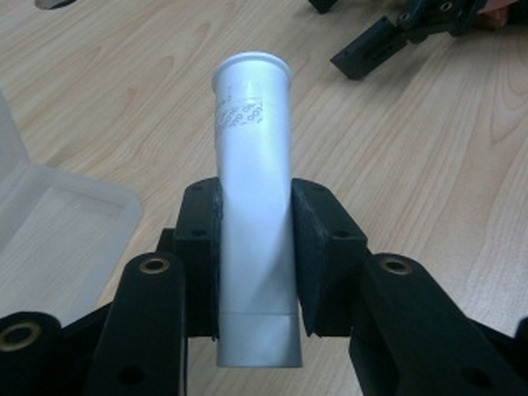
> The white plastic tube, length end to end in meters? Just the number.
0.087
> What's the range from the camera to the white plastic tube in meters? Just the number.
0.086
> Could you tell me the width of the white plastic tube in meters? Just the number.
0.018
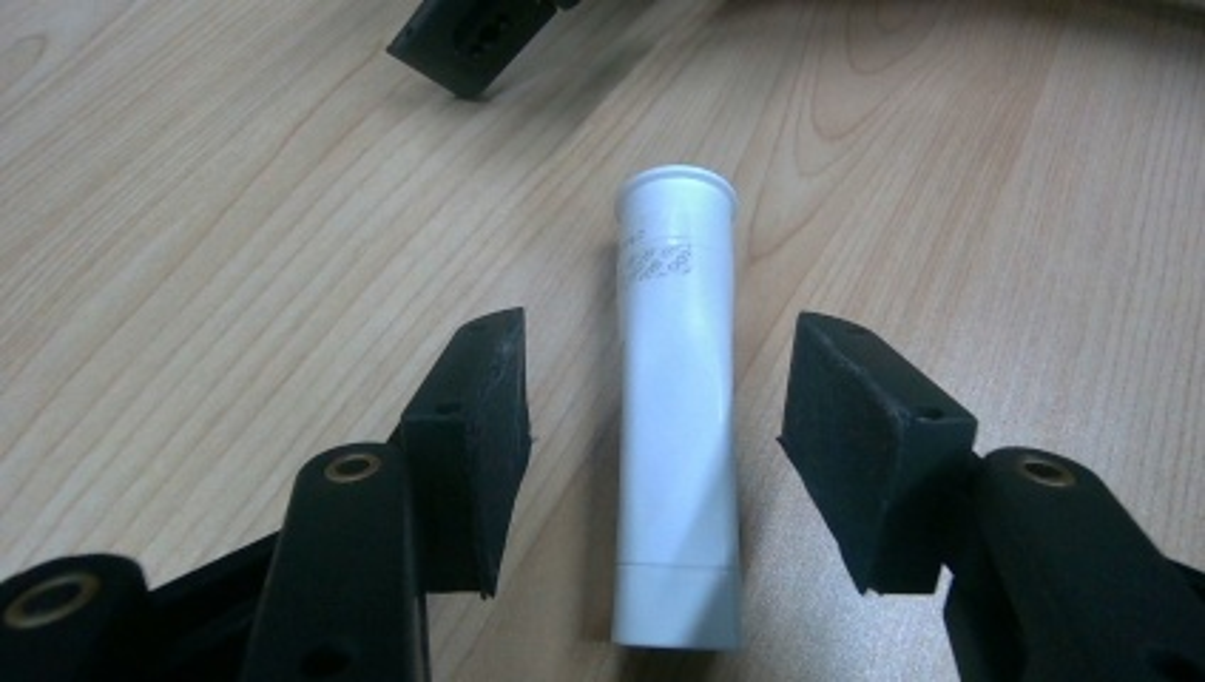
> What's the range from the camera to the white plastic tube in meters? Just the number.
0.085
